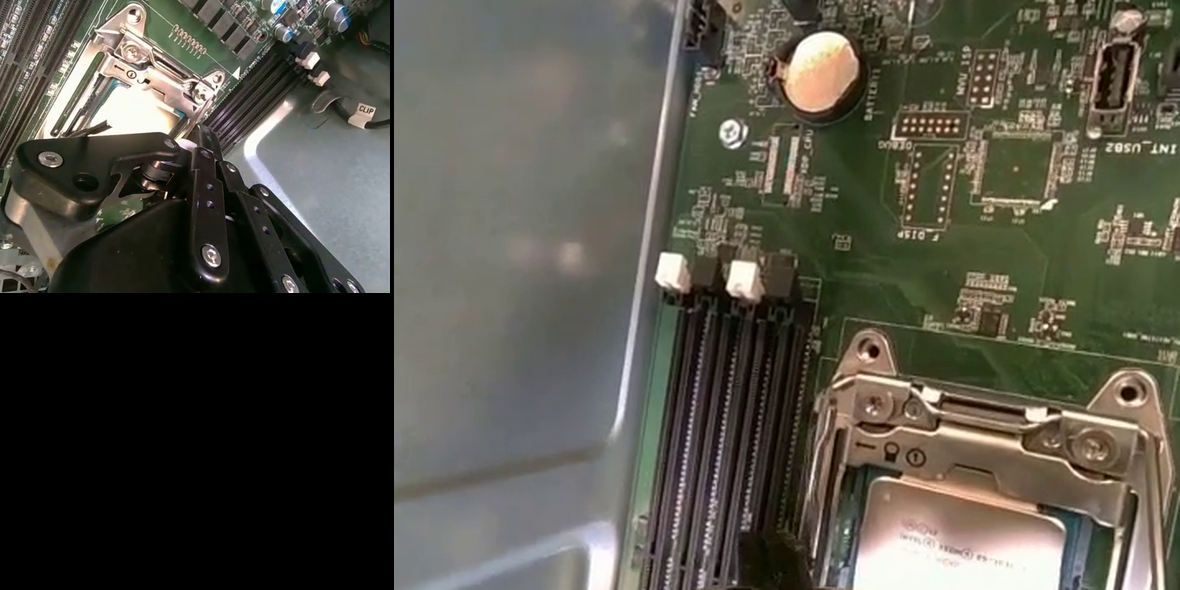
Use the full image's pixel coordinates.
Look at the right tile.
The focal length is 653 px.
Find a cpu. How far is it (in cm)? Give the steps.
Location: (966, 551)
Endpoints: (858, 545), (1061, 581)
Apparent size = sqrt((1061 - 858)**2 + (581 - 545)**2) = 206 px
Real size ~ 4.2 cm
Distance = focal length * real size / apparent size = 653 * 4.2 / 206 = 13.3 cm
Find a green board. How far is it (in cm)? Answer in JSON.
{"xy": [1016, 200], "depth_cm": 14.4}
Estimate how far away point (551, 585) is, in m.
0.173
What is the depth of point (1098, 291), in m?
0.137
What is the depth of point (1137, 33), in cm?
12.6
